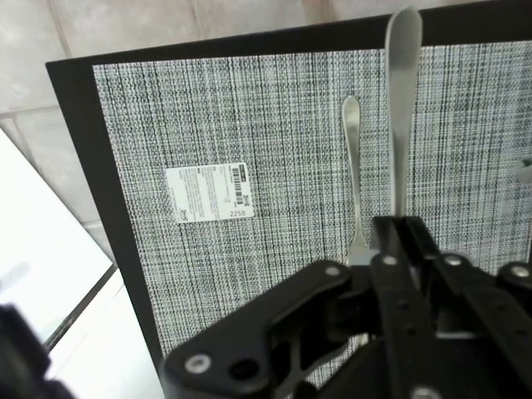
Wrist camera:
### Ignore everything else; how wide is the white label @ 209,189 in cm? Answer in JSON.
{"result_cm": 6.0}

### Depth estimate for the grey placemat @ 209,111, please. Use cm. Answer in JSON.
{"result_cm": 29.4}

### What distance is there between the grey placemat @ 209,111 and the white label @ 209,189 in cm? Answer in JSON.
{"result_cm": 5.9}

